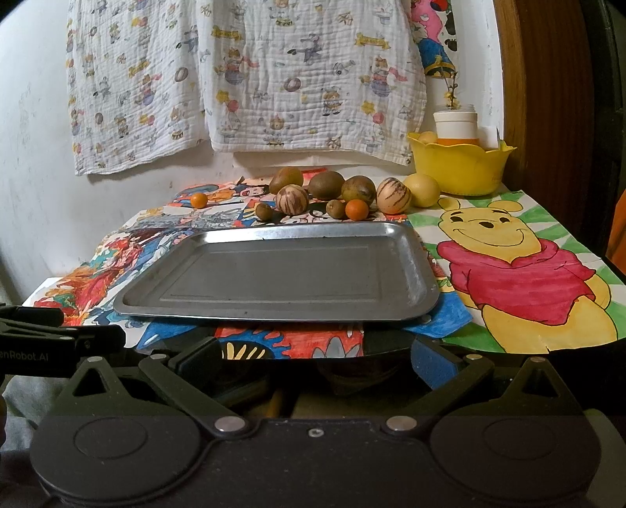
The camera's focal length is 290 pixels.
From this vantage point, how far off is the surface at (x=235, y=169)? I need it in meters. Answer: 0.646
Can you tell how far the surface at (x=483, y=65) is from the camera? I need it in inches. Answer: 17.7
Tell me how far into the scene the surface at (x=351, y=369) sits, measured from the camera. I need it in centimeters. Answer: 18.5
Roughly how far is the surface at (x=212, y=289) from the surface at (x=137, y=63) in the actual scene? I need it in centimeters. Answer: 67.5
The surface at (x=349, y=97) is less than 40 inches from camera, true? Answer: Yes.
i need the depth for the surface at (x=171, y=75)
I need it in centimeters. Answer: 50.4
